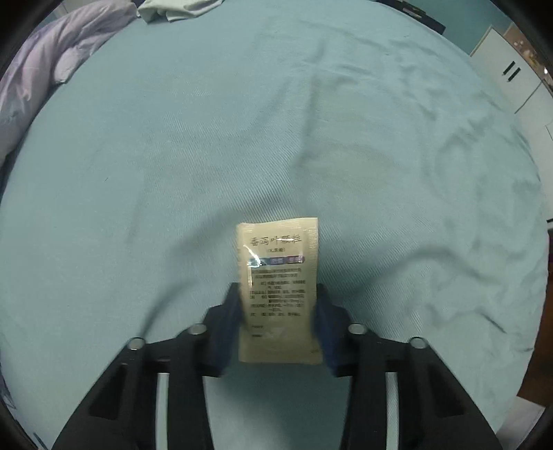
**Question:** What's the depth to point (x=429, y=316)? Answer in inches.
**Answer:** 4.1 inches, roughly.

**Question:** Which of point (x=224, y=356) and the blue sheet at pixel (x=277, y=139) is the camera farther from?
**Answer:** Probably the blue sheet at pixel (x=277, y=139).

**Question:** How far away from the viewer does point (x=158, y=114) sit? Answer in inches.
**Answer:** Roughly 4.8 inches.

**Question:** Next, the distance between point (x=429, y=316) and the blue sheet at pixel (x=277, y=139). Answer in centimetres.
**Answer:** Just about 14.7 centimetres.

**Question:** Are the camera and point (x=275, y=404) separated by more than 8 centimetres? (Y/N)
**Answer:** Y

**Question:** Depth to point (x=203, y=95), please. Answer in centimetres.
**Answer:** About 12.6 centimetres.

